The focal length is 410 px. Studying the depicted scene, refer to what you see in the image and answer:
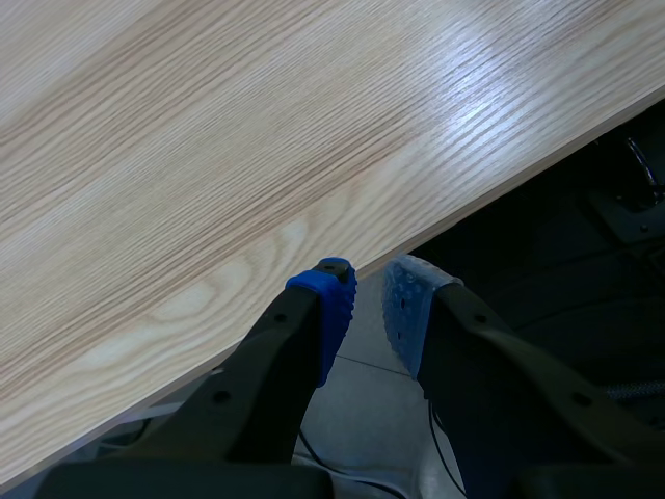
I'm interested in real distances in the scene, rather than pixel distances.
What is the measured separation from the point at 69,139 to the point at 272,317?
20.8cm

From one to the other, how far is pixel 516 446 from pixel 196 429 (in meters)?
0.066

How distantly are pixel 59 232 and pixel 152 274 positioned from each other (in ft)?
0.236

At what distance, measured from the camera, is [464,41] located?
0.173m

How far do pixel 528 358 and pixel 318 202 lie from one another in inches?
4.46

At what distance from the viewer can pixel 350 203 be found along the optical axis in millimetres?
175

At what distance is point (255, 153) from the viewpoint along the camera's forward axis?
0.640 feet

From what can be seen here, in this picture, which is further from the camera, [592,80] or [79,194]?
[79,194]

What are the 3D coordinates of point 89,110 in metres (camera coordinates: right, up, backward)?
(-0.144, 0.087, -0.237)

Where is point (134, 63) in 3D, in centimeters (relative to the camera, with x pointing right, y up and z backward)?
(-11.7, 11.2, -23.4)

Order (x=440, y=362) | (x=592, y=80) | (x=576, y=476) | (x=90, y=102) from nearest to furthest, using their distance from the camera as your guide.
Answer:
(x=576, y=476)
(x=440, y=362)
(x=592, y=80)
(x=90, y=102)

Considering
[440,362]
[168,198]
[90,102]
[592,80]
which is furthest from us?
[90,102]

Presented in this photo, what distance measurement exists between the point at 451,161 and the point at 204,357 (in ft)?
0.444

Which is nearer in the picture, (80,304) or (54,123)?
(80,304)

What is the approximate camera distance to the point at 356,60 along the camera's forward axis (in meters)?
0.188

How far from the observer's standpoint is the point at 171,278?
0.195 metres

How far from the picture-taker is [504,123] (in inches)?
6.35

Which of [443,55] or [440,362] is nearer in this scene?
[440,362]

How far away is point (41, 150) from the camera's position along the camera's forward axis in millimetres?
243

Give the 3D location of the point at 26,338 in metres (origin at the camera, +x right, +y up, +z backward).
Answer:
(-0.166, -0.043, -0.216)

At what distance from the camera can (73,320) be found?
0.209 m

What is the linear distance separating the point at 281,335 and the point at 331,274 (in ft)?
0.125

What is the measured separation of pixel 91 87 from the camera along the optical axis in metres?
0.240
